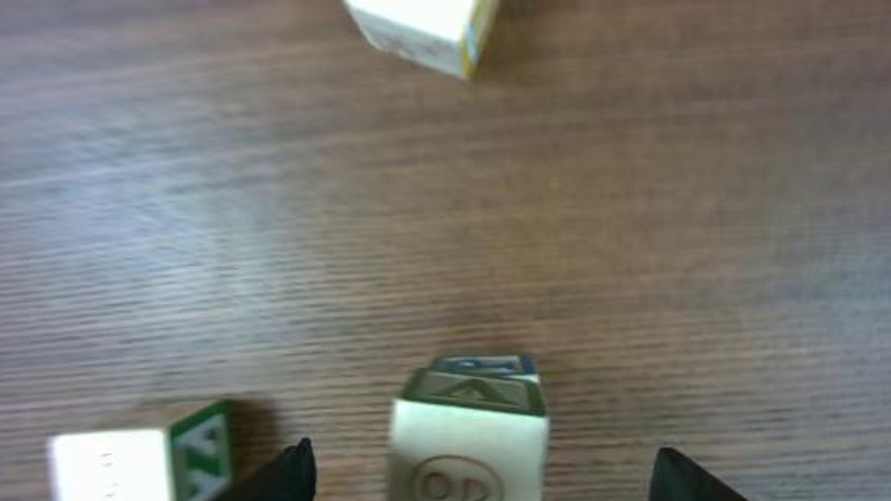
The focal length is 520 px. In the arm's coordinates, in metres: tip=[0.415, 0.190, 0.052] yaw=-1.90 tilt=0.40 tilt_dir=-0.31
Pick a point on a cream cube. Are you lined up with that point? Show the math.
Cream cube: pixel (471, 425)
Where the gripper would land: (480, 472)
Offset right in the picture ~ -0.002 m
Offset up in the picture ~ 0.009 m
Picture right, in the arm's axes = (cos(yaw), sin(yaw)) = (cos(-1.90), sin(-1.90)) = (-0.323, -0.946)
Picture up, in the arm's axes = (-sin(yaw), cos(yaw)) = (0.946, -0.323)
Move = offset right * picture right + offset up * picture up = -0.002 * (-0.323, -0.946) + 0.009 * (0.946, -0.323) = (0.009, -0.001) m
New position = tip + move = (0.415, 0.190) + (0.009, -0.001) = (0.424, 0.189) m
Distance to move = sqrt(0.009**2 + (-0.001)**2) = 0.009 m
Lined up (within 0.02 m)? 0.009 < 0.02, so yes
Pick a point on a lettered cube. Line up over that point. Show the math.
Lettered cube: pixel (140, 468)
Where the gripper would land: (480, 472)
Offset right in the picture ~ -0.088 m
Offset up in the picture ~ -0.013 m
Picture right, in the arm's axes = (cos(yaw), sin(yaw)) = (cos(-1.90), sin(-1.90)) = (-0.323, -0.946)
Picture up, in the arm's axes = (-sin(yaw), cos(yaw)) = (0.946, -0.323)
Move = offset right * picture right + offset up * picture up = -0.088 * (-0.323, -0.946) + (-0.013) * (0.946, -0.323) = (0.016, 0.087) m
New position = tip + move = (0.415, 0.190) + (0.016, 0.087) = (0.431, 0.277) m
Distance to move = sqrt(0.016**2 + 0.087**2) = 0.088 m
Lined up before the move (within 0.02 m)? 0.088 >= 0.02, so no
